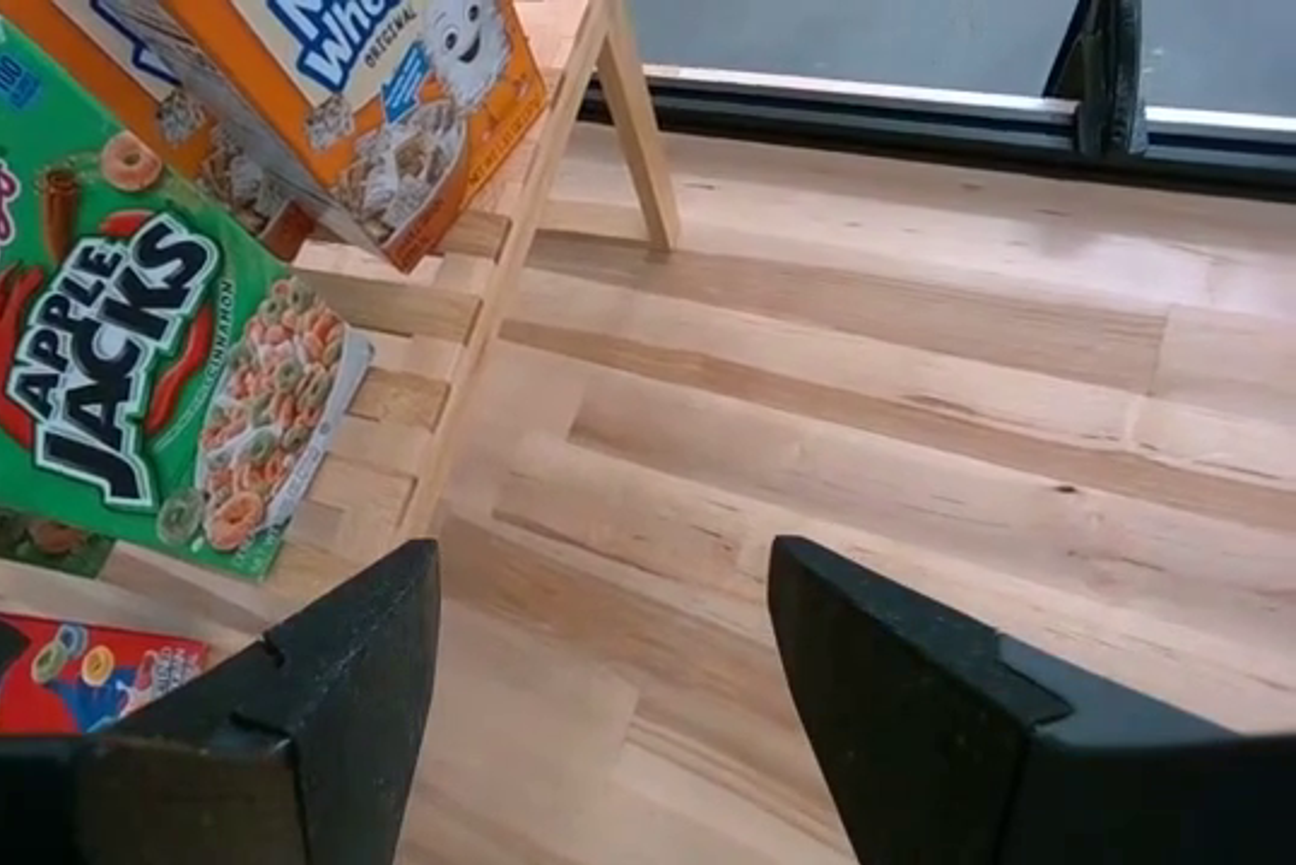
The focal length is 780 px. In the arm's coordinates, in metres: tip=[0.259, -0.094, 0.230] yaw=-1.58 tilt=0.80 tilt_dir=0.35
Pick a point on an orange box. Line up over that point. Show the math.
Orange box: at (376, 95)
Where the gripper would land: (767, 682)
Error right in the picture ≈ -0.059 m
Error up in the picture ≈ 0.121 m
Picture right, in the arm's axes = (cos(yaw), sin(yaw)) = (cos(-1.58), sin(-1.58)) = (-0.009, -1.000)
Picture up, in the arm's axes = (-sin(yaw), cos(yaw)) = (1.000, -0.009)
Move = error right × picture right + error up × picture up = -0.059 × (-0.009, -1.000) + 0.121 × (1.000, -0.009) = (0.122, 0.058) m
Target = tip + move = (0.259, -0.094) + (0.122, 0.058) = (0.381, -0.036) m
Length of the move = √(0.122² + 0.058²) = 0.135 m
Already lined up (within 0.02 m)? 0.135 ≥ 0.02, so no
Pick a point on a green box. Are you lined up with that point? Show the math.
Green box: at (46, 348)
Where the gripper would land: (767, 682)
Error right in the picture ≈ -0.103 m
Error up in the picture ≈ 0.045 m
Picture right, in the arm's axes = (cos(yaw), sin(yaw)) = (cos(-1.58), sin(-1.58)) = (-0.009, -1.000)
Picture up, in the arm's axes = (-sin(yaw), cos(yaw)) = (1.000, -0.009)
Move = error right × picture right + error up × picture up = -0.103 × (-0.009, -1.000) + 0.045 × (1.000, -0.009) = (0.046, 0.103) m
Target = tip + move = (0.259, -0.094) + (0.046, 0.103) = (0.305, 0.009) m
Length of the move = √(0.046² + 0.103²) = 0.113 m
Lined up (within 0.02 m)? 0.113 ≥ 0.02, so no
